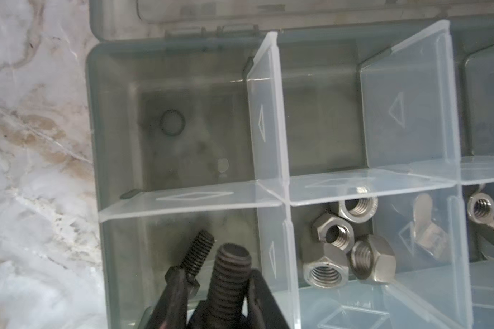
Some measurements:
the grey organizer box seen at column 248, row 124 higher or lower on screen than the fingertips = higher
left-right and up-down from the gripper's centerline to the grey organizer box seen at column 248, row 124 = 1.8 cm right, 3.2 cm up
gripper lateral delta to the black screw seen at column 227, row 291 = 0.3 cm right
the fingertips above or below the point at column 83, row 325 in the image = above
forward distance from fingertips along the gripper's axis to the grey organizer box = 7.4 cm
